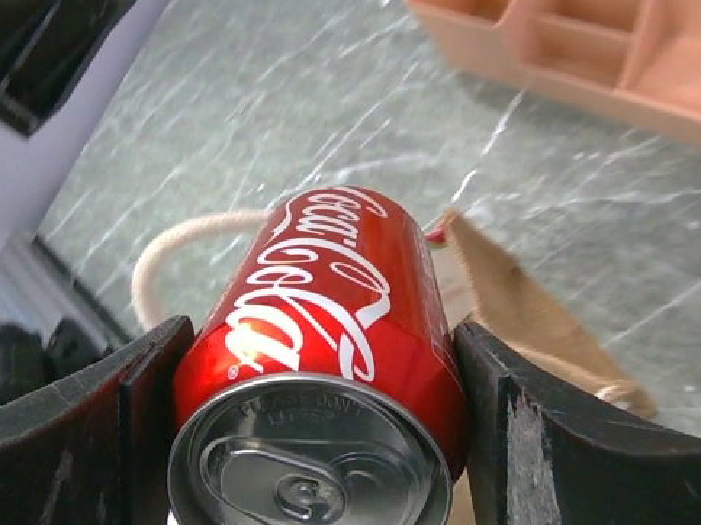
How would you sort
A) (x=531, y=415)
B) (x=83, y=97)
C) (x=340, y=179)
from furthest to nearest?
(x=83, y=97), (x=340, y=179), (x=531, y=415)

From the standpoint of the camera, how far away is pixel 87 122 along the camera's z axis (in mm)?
762

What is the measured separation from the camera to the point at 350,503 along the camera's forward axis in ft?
0.353

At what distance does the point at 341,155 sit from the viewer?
53.6cm

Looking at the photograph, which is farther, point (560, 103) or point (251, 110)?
point (251, 110)

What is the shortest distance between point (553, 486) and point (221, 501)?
0.065 metres

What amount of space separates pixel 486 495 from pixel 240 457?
0.047 m

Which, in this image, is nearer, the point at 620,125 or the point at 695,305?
the point at 695,305

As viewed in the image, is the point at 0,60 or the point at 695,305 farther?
the point at 695,305

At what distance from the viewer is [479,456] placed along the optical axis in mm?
114

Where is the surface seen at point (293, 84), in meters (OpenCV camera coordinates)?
(-0.059, -0.184, 0.589)

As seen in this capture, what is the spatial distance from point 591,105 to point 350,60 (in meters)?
0.241

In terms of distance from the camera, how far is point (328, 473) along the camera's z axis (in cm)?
10.5

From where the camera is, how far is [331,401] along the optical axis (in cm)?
10.1

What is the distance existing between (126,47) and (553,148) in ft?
1.917

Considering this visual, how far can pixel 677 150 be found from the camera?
15.55 inches

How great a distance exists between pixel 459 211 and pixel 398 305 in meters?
0.357

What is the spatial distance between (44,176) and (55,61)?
0.600 m

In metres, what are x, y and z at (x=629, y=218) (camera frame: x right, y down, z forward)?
(0.196, -0.031, 0.399)

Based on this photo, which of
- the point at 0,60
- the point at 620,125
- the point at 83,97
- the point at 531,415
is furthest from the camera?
the point at 83,97

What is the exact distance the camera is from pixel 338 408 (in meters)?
0.101

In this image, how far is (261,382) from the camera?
100 mm

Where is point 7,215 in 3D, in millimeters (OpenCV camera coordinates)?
(-456, -63, 752)
